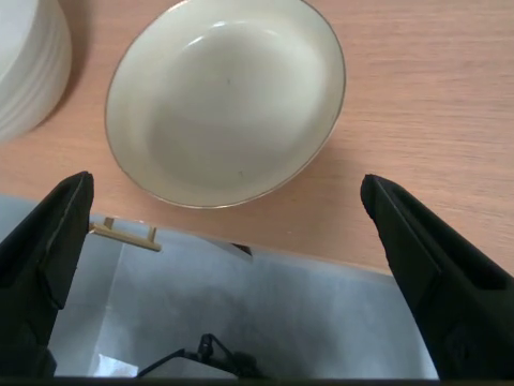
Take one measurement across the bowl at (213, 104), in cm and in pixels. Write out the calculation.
Physical size ≈ 15.2 cm
Edges: (107, 104), (342, 104)
Size in the image = 342 − 107 = 235 px
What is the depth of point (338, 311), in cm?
86.7
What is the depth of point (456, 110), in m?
0.204
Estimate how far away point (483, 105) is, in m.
0.201
